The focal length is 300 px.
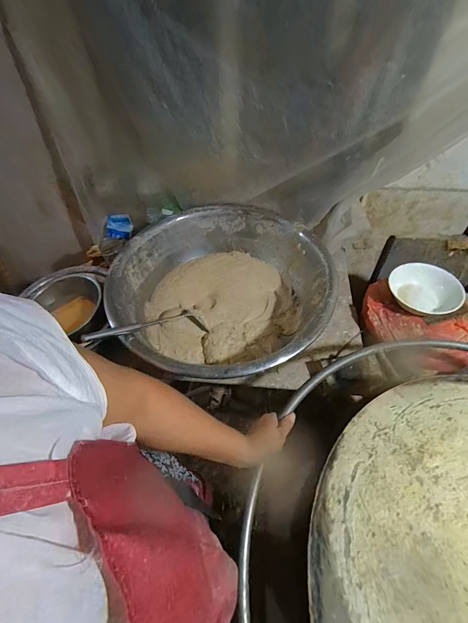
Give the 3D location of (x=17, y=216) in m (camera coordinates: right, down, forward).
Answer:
(-0.901, -0.396, 1.238)

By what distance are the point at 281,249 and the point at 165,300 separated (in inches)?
16.42

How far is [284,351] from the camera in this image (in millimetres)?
642

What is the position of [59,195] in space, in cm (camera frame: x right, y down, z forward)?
(-65.3, -43.6, 111.8)

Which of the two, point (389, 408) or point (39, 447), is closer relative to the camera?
point (39, 447)

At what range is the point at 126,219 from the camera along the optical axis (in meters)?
1.134

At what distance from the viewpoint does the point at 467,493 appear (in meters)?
0.453

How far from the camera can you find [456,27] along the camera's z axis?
0.608 metres

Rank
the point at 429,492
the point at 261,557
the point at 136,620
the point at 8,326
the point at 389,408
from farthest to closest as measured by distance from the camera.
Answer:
the point at 261,557 > the point at 389,408 > the point at 429,492 > the point at 8,326 > the point at 136,620

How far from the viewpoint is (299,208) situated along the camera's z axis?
3.146ft

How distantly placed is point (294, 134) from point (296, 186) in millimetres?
151

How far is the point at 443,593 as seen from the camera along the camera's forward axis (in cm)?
38.7

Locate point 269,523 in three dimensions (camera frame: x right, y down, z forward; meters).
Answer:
(0.132, 0.798, 1.119)

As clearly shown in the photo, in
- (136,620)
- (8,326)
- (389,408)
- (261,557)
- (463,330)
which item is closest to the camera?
(136,620)

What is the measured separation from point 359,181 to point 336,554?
0.867 meters

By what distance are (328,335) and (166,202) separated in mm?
700

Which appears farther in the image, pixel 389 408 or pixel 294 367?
pixel 294 367

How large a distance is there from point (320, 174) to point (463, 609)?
36.91 inches

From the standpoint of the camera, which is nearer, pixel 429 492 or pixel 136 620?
pixel 136 620

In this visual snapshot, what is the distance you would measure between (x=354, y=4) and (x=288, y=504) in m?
1.486

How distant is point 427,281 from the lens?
83.1cm

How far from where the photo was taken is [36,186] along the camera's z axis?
111.5cm

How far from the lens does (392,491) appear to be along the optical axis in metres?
0.456
